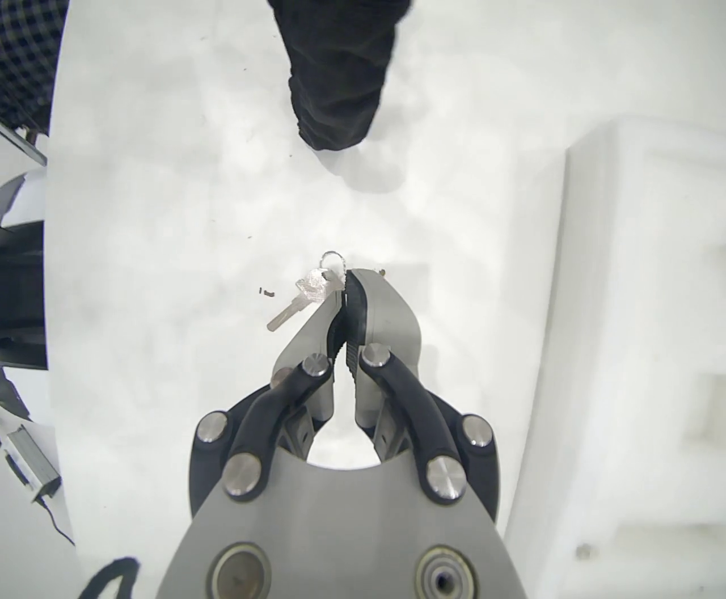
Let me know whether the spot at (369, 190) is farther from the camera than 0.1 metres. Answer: Yes.
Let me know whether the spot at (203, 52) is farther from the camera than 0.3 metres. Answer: No.
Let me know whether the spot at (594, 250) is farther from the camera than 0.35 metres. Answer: No.
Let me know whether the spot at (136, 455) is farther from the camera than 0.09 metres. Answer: Yes.
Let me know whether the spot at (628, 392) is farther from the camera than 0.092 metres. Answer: Yes.
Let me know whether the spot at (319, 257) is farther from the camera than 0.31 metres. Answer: No.
